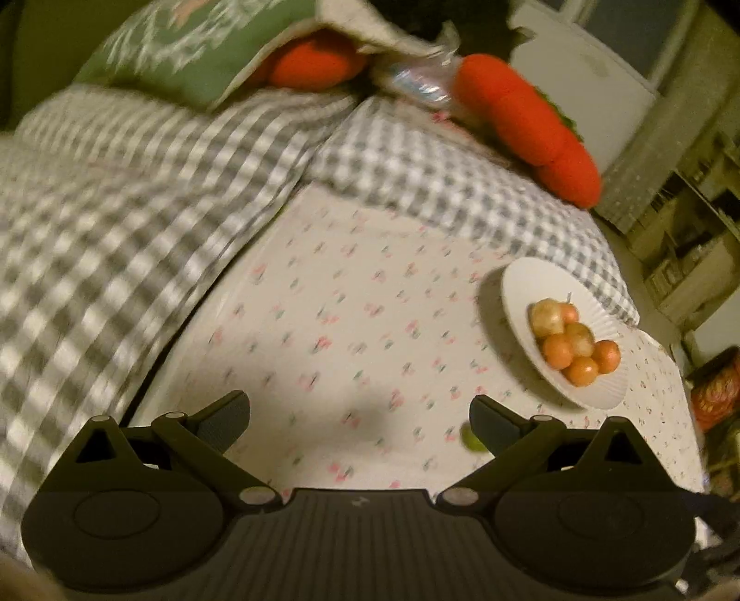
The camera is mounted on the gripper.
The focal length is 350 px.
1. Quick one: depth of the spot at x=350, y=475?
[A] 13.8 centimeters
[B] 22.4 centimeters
B
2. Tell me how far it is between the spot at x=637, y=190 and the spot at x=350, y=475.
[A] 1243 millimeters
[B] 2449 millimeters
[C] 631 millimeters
B
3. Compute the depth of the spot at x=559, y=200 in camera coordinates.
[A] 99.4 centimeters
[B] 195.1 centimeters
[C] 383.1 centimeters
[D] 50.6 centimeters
D
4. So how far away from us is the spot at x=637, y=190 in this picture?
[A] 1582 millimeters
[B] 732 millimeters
A
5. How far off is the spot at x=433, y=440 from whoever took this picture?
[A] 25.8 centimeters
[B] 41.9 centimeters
A
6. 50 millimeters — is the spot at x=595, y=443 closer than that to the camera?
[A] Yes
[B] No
B
